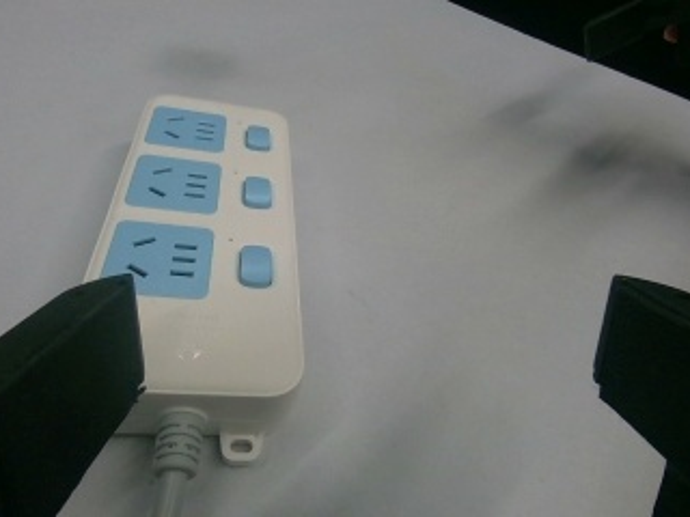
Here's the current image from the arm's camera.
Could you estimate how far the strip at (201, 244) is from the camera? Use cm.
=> Somewhere near 17.3 centimetres.
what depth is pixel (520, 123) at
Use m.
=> Maybe 0.366 metres.
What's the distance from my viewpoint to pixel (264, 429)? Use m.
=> About 0.149 metres from the camera.
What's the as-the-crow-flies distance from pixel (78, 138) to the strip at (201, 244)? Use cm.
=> They're about 12.7 centimetres apart.
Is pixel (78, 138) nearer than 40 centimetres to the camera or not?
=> Yes.
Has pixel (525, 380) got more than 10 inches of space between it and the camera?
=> No.
